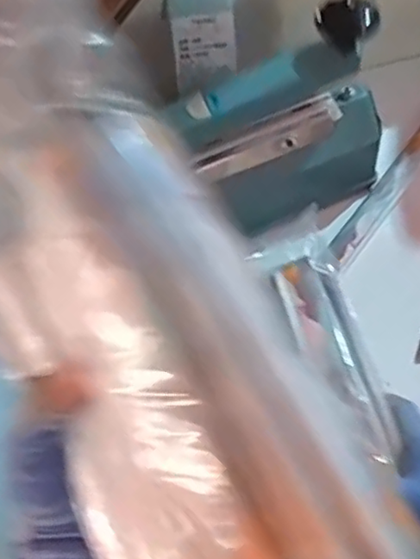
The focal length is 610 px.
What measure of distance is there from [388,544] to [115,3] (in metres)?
0.460

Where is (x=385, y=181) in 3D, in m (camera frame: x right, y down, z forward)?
(0.161, -0.088, 0.579)

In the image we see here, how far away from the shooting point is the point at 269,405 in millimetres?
211

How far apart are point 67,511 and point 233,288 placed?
135 millimetres

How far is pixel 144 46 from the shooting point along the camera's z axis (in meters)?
0.560

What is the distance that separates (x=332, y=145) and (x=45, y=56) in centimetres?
32.1

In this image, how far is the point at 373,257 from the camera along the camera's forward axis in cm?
54.1

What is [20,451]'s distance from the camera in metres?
0.261

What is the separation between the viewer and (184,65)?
56.3cm

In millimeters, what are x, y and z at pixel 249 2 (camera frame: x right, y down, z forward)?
(34, -228, 552)

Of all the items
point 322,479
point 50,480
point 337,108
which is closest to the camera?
point 322,479

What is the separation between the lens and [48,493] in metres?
0.266

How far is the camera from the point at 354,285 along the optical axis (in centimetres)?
53.1

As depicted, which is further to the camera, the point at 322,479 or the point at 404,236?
the point at 404,236

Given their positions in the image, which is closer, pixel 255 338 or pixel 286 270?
pixel 255 338

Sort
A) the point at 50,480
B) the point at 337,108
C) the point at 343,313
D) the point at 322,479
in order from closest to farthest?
the point at 322,479
the point at 50,480
the point at 343,313
the point at 337,108

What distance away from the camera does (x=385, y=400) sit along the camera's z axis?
41.8cm

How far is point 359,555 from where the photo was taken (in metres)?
0.200

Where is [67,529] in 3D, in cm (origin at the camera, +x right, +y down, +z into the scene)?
(-6.6, 11.6, 27.1)

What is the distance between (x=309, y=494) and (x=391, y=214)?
396mm

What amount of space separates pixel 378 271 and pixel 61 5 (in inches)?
13.97

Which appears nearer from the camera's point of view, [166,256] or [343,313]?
[166,256]
